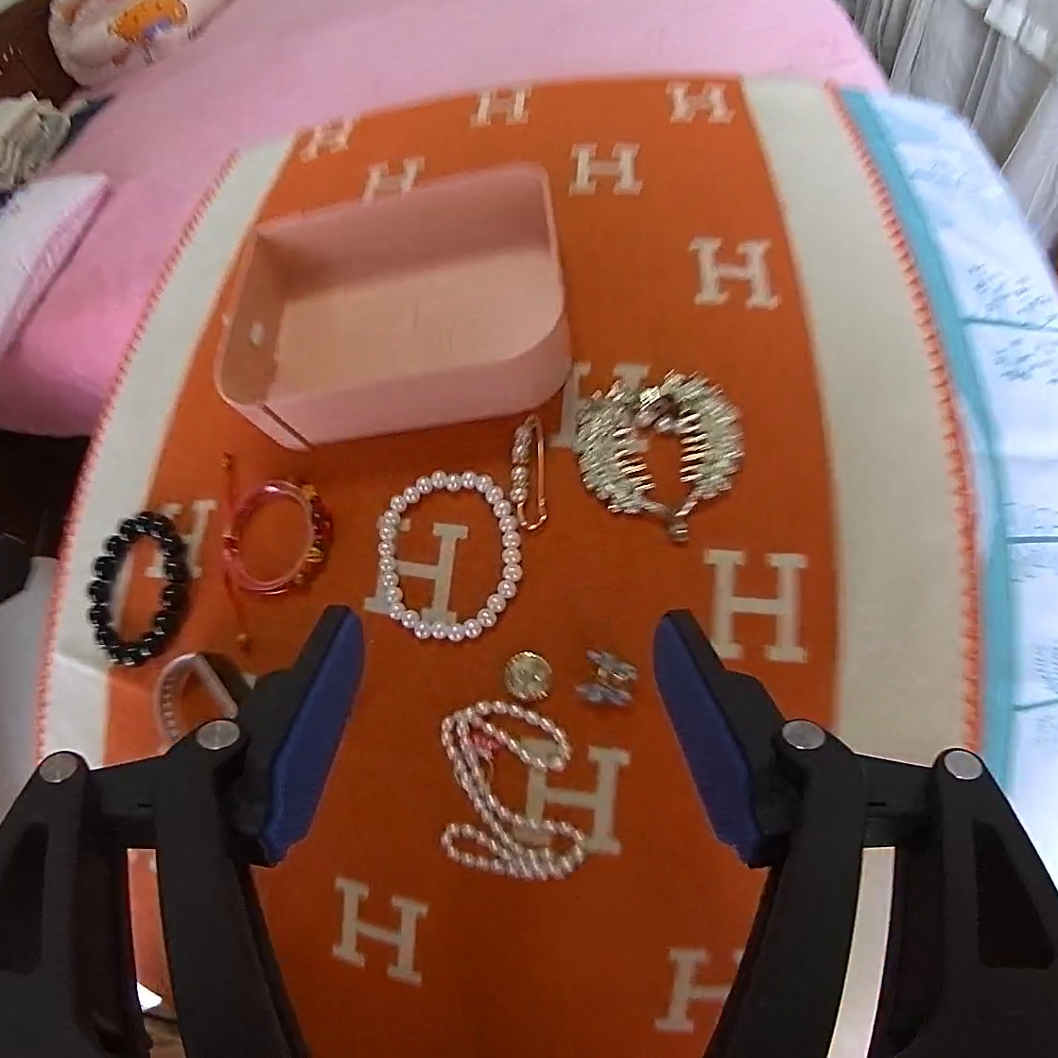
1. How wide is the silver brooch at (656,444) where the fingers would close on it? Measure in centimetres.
~8 centimeters
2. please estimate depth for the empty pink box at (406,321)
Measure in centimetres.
~34 centimeters
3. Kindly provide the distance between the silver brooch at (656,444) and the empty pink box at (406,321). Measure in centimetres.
~16 centimeters
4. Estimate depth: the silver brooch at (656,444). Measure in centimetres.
~28 centimeters
